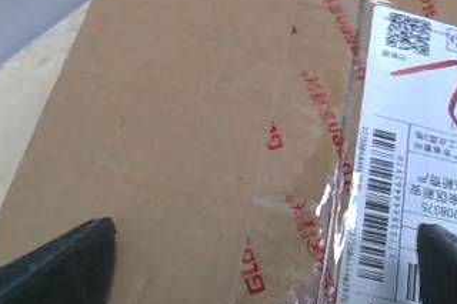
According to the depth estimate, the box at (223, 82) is 0.176 meters from the camera.
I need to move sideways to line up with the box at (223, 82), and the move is 0.014 meters to the left.
